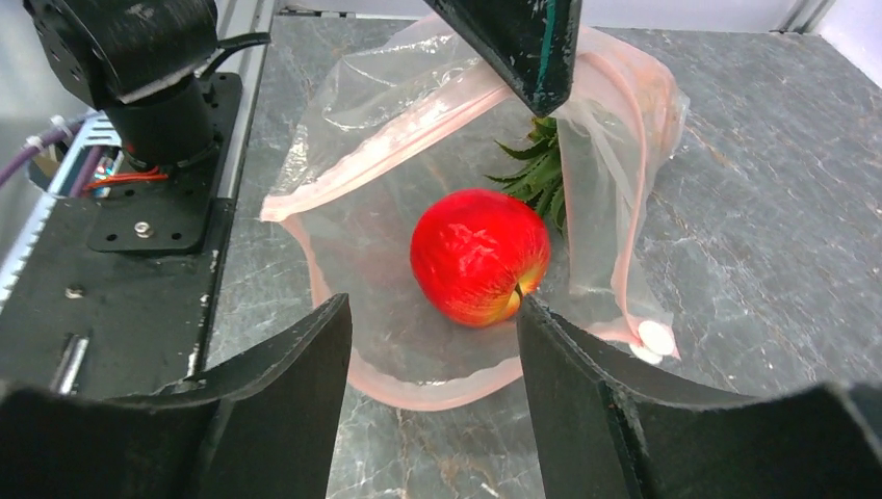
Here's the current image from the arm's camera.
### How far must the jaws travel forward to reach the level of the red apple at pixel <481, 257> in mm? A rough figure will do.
Around 62 mm to go.

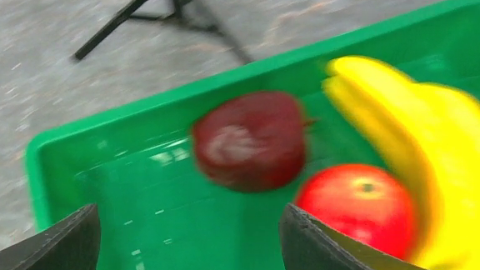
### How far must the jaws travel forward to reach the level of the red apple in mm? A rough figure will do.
Around 35 mm to go.

